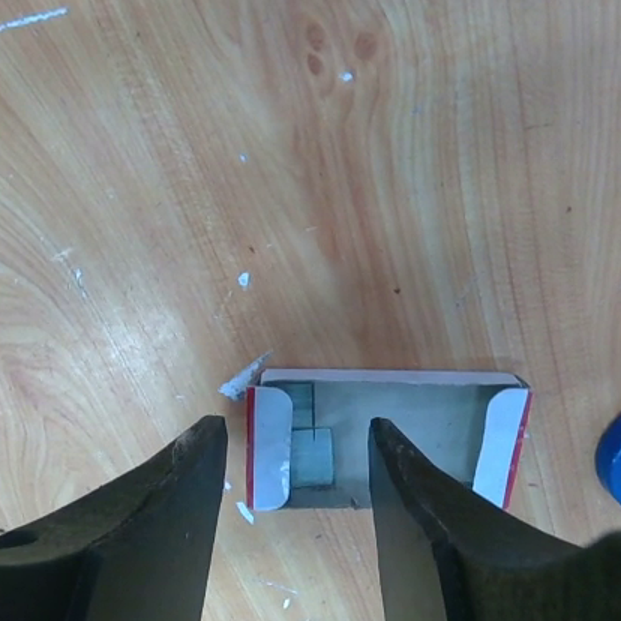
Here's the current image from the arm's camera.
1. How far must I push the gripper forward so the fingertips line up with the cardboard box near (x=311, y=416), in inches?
0.2 in from the fingertips.
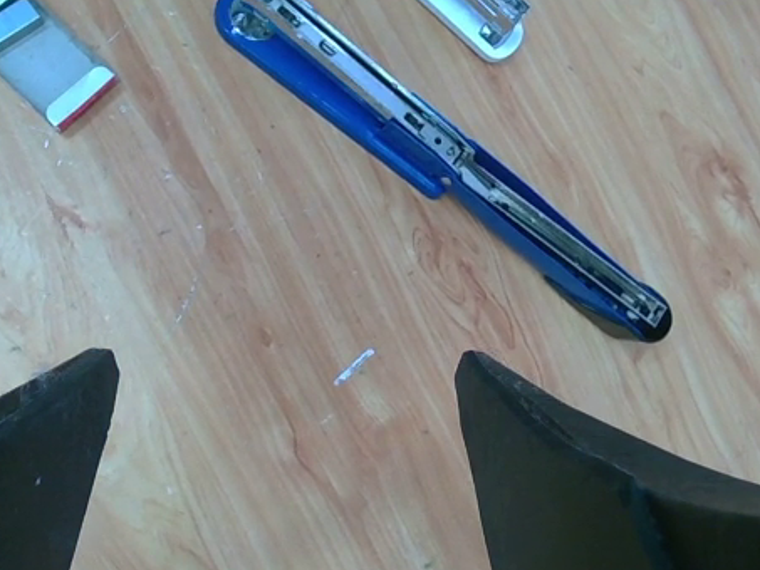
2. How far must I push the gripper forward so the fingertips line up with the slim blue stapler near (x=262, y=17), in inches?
8.9 in from the fingertips.
